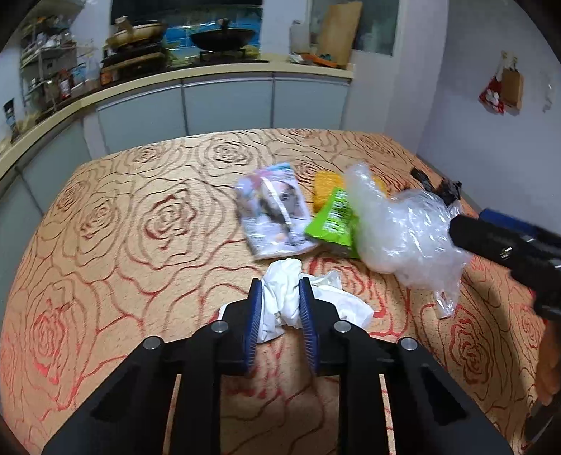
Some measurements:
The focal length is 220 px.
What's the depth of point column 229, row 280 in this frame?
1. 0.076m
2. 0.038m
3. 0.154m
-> 3
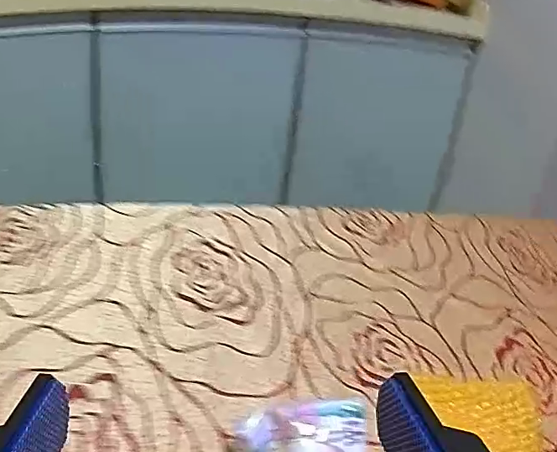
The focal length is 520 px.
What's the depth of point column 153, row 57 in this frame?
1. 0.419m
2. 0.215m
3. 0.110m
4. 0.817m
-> 4
